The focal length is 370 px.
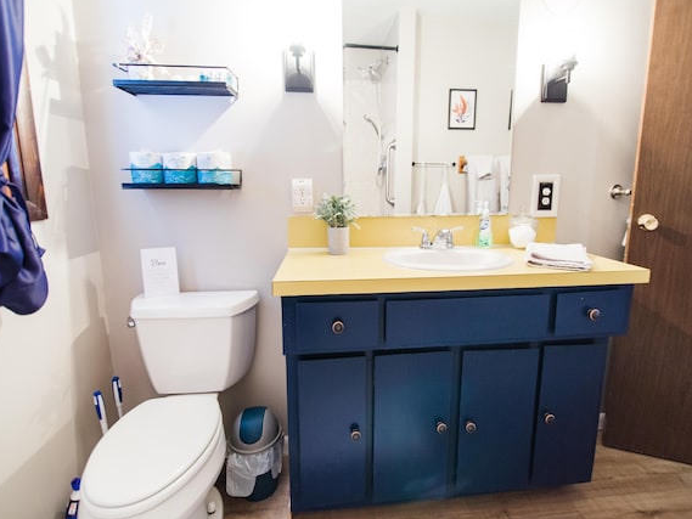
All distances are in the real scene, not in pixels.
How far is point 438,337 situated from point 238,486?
967 mm

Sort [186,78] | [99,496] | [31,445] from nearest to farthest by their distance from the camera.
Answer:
[99,496] → [31,445] → [186,78]

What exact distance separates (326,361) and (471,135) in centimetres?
107

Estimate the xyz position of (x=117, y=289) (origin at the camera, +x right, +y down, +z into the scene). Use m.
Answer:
(-0.90, 0.12, 1.51)

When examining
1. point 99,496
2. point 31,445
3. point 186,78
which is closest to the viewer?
point 99,496

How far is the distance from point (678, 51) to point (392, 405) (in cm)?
164

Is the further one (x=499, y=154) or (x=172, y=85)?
(x=499, y=154)

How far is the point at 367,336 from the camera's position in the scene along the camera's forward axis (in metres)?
1.10

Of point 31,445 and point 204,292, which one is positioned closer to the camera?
point 31,445

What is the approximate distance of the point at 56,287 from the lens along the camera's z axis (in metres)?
1.24

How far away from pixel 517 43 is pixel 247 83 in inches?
42.7

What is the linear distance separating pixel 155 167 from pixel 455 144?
3.75 ft

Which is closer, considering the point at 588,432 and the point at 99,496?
the point at 99,496

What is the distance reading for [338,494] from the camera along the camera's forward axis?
1.23 meters

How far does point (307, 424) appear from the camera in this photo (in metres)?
1.17

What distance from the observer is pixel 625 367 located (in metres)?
1.54

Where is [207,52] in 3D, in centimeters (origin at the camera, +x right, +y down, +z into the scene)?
(-51, -76, 138)

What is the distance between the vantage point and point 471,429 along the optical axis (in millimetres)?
1202

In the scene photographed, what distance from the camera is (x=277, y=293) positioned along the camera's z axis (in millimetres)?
1024

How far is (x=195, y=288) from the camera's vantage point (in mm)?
1526

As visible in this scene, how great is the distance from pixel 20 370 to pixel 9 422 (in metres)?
0.13

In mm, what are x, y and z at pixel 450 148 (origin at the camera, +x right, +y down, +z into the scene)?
(430, -453, 1494)

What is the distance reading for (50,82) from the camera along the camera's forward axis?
1.23 metres
